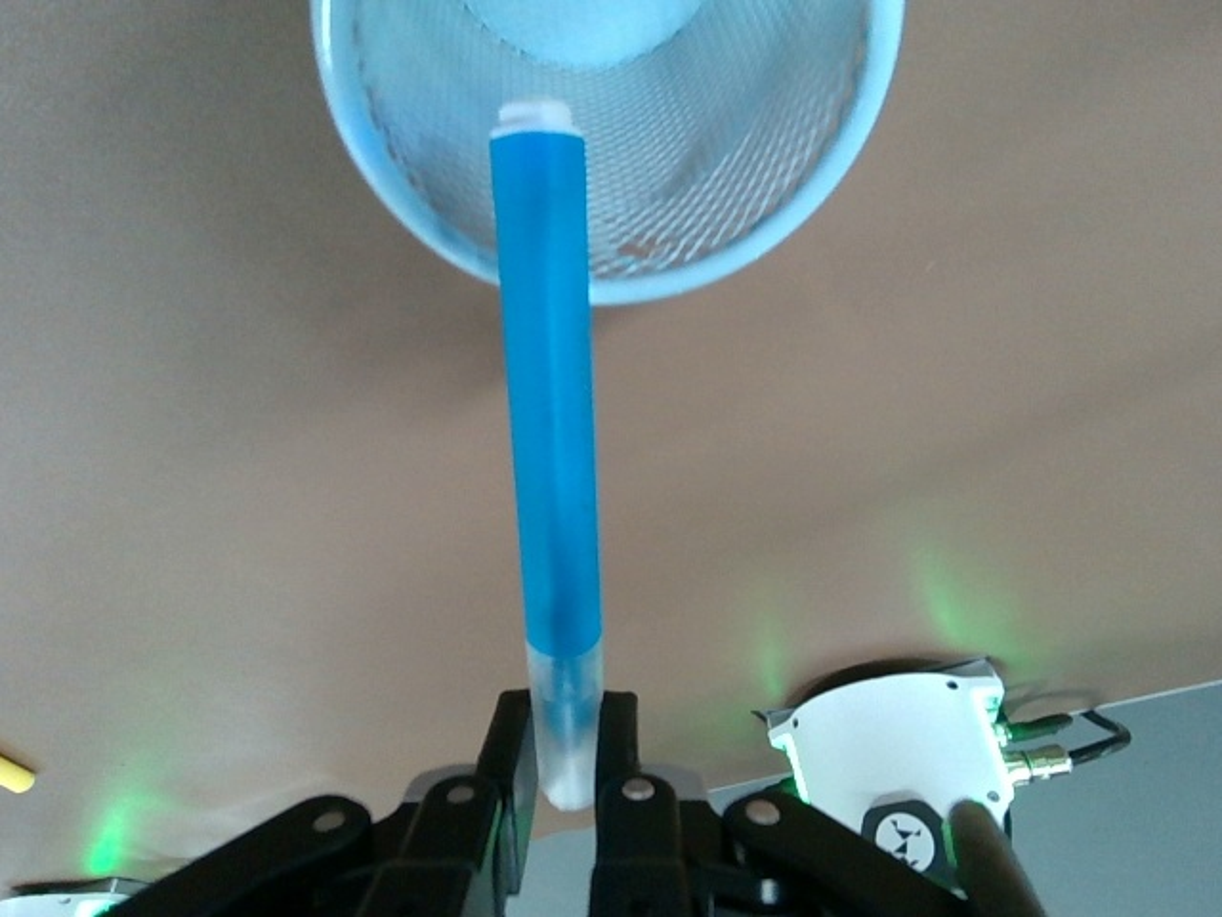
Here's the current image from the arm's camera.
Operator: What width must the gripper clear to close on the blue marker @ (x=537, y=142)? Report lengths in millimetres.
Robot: 14 millimetres.
